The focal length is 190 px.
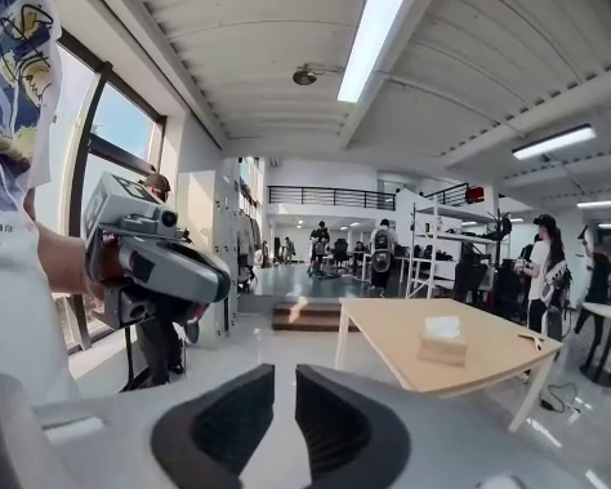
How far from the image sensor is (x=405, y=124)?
2.427 m

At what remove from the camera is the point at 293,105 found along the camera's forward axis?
2.229 m

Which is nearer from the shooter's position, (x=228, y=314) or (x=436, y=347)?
(x=436, y=347)

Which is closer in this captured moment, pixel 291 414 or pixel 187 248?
pixel 187 248

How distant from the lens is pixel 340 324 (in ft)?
4.376

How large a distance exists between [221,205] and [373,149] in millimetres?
2565

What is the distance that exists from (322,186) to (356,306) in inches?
184.21

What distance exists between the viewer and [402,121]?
238.3 cm

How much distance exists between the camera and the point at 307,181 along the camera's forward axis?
17.864 ft

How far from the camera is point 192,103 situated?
5.607 ft

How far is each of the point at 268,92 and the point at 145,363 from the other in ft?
9.827

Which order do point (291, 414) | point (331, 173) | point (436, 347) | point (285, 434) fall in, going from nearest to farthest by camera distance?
point (436, 347)
point (285, 434)
point (291, 414)
point (331, 173)

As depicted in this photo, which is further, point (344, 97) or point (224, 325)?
point (224, 325)

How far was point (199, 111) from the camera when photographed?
1.864 meters

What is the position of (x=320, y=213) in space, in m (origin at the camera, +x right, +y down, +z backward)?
(0.418, -0.868, -5.477)

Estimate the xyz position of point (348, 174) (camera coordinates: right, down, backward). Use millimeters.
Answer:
(1238, -1986, -5470)

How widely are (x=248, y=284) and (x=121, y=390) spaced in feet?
9.521

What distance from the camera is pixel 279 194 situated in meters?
5.435

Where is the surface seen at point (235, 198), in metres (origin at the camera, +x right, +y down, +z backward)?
(-0.900, -0.619, -2.418)

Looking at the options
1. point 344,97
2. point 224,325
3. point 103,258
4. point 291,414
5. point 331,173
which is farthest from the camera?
point 331,173

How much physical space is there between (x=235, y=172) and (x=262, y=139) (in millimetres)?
1100

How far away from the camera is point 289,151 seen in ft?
9.663

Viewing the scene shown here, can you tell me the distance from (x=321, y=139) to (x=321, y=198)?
102.33 inches
